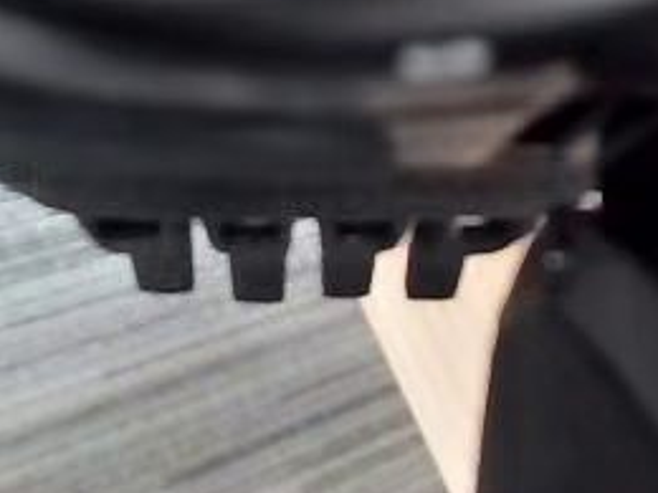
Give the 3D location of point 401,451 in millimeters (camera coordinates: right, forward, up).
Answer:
(58, 594, -169)

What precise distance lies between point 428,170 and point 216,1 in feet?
0.08

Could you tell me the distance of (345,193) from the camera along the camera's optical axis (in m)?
0.07

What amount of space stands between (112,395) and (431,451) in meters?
0.26

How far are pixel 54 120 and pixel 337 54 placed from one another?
0.83 inches

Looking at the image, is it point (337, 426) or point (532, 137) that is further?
point (337, 426)

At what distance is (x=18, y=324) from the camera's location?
1.805 ft

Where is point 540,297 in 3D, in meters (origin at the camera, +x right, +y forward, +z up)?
(0.017, 0.062, -0.004)

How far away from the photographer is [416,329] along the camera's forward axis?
1.920 feet

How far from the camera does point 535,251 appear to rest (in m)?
0.06

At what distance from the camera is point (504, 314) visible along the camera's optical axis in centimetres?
6.7

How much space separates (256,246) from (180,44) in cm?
5.3

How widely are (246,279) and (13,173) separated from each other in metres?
0.06

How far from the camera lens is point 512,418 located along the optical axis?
0.07 metres

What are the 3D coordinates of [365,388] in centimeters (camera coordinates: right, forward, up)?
(3.0, 60.8, -12.0)

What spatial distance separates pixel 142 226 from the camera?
0.300 ft

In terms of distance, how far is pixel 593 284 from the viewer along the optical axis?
0.06 meters

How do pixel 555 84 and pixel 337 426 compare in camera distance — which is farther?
pixel 337 426

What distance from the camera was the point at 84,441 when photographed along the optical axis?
0.53 meters

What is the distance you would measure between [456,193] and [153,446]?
0.52 metres
